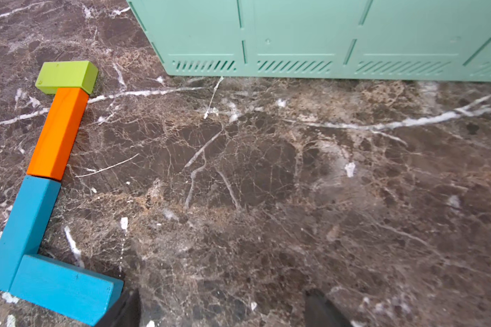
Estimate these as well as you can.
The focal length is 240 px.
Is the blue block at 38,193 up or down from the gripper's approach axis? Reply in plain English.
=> In the gripper frame, pointing straight at the blue block at 38,193 requires the gripper to move down.
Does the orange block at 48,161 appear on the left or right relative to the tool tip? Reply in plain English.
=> For alignment with the orange block at 48,161, the direction of travel is left.
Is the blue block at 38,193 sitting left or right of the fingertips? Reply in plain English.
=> Relative to the end effector, the blue block at 38,193 falls on the left.
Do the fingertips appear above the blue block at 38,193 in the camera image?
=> No.
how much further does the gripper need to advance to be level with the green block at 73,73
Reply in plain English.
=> For the fingertips to be even with the green block at 73,73, the arm must advance 20.1 cm.
